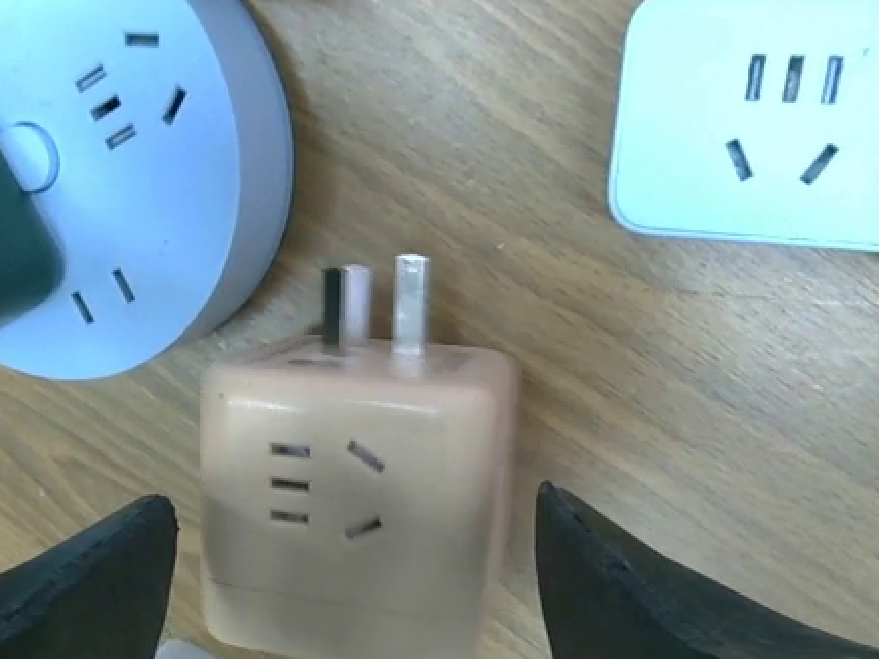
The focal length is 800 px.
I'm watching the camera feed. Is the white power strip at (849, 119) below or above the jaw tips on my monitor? above
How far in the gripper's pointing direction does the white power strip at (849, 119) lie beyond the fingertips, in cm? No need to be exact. 5
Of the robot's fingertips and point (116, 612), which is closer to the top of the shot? the robot's fingertips
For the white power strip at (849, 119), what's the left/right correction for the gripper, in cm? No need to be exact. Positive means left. -9
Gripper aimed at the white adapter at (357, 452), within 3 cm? yes
